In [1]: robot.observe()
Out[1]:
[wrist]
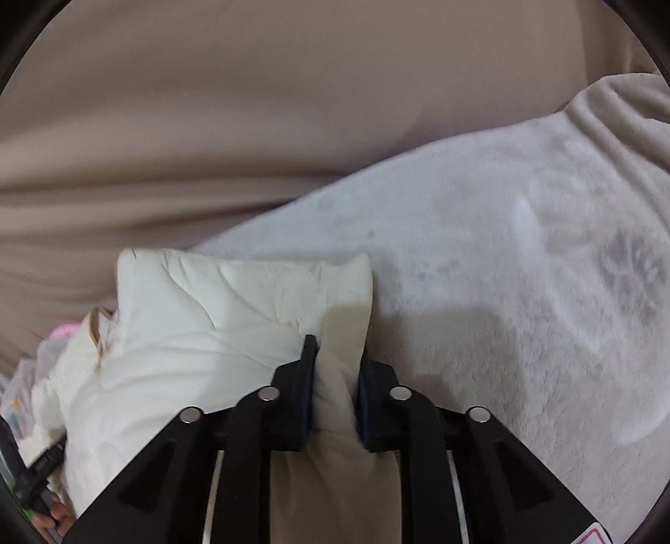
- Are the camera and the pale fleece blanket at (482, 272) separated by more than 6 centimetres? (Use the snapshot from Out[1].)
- yep
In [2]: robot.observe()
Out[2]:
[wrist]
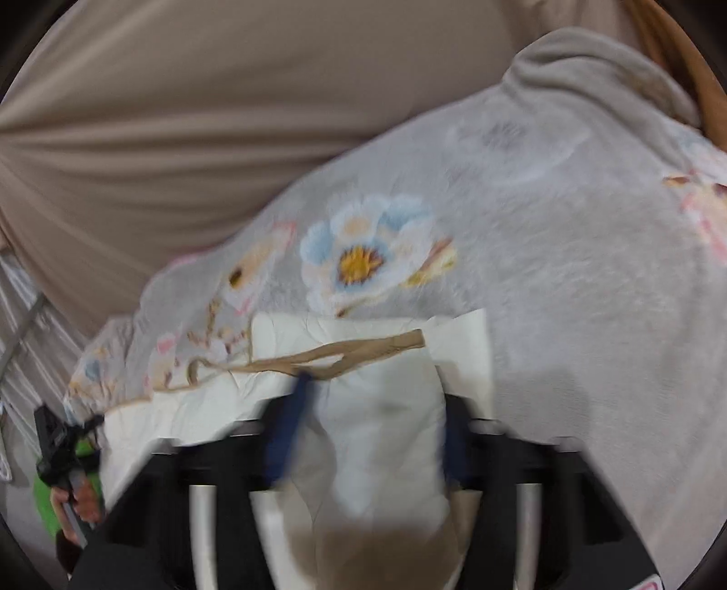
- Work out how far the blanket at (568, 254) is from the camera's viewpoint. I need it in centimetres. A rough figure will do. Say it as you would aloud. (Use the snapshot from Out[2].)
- eighteen centimetres
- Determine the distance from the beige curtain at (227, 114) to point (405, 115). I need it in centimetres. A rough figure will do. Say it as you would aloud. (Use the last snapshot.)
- thirty-one centimetres
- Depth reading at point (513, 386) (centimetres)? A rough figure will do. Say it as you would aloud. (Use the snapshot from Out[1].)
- nine centimetres
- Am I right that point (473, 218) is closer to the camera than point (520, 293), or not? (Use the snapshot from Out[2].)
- nope
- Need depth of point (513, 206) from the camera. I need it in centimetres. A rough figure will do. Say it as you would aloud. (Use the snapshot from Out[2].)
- twenty-three centimetres
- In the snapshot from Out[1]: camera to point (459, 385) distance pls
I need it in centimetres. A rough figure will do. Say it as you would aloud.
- ten centimetres
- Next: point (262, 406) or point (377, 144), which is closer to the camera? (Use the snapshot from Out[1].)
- point (262, 406)
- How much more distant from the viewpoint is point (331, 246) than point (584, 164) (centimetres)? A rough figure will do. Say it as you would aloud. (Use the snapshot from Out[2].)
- thirteen centimetres
